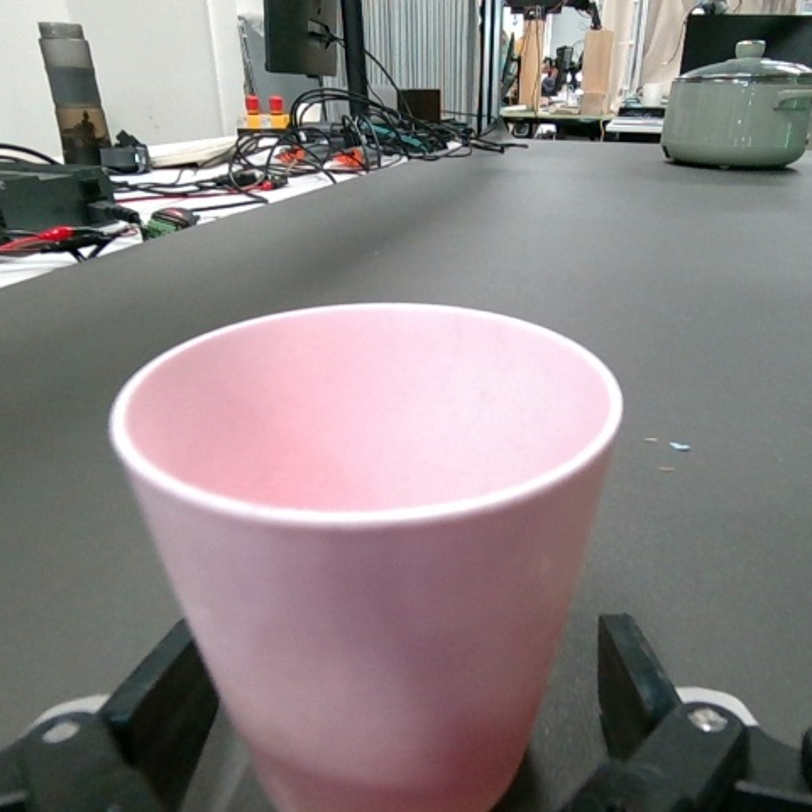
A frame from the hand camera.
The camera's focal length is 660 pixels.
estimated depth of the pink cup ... 0.15 m
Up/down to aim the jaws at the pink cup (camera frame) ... Up
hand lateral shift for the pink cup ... Left by 0.01 m
